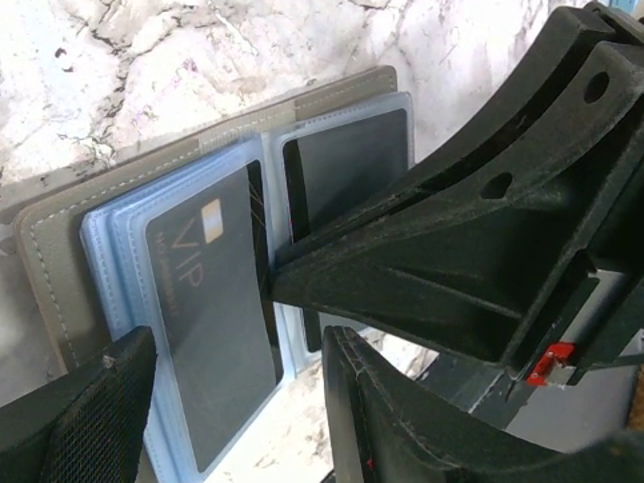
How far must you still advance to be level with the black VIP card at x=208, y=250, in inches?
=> In the pointing direction, the distance still to close between the jaws and the black VIP card at x=208, y=250 is 1.2 in.
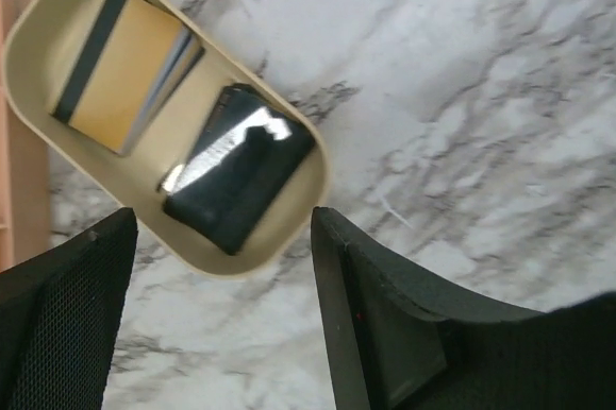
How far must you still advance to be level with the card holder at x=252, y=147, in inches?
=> In the pointing direction, the distance still to close between the jaws and the card holder at x=252, y=147 is 3.7 in.
